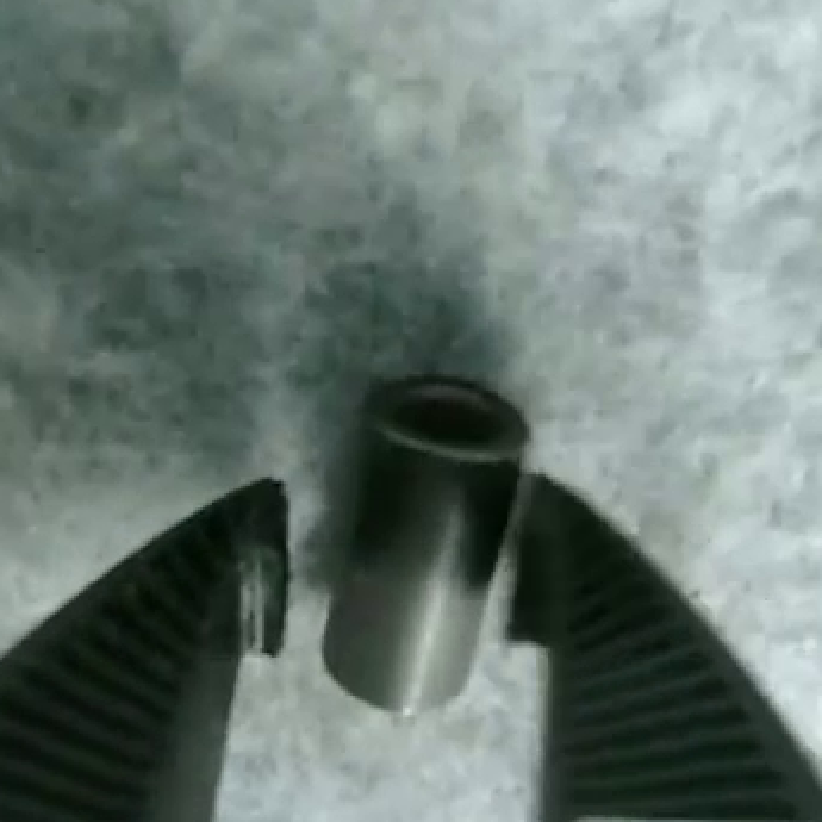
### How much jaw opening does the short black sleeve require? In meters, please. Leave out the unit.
0.016

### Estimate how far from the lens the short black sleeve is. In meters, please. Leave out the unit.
0.109

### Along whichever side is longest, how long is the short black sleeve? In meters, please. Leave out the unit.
0.037

